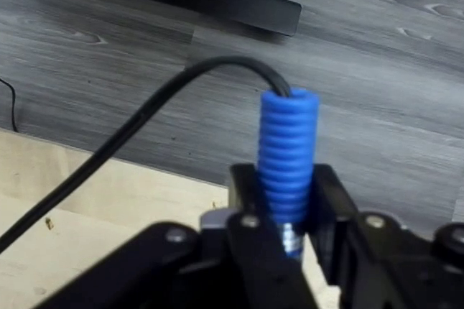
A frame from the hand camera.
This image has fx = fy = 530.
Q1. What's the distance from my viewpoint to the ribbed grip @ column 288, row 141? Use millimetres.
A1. Looks like 155 millimetres.

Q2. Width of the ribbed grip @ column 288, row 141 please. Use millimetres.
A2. Just about 16 millimetres.

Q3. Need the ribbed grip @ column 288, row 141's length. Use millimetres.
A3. That's around 39 millimetres.

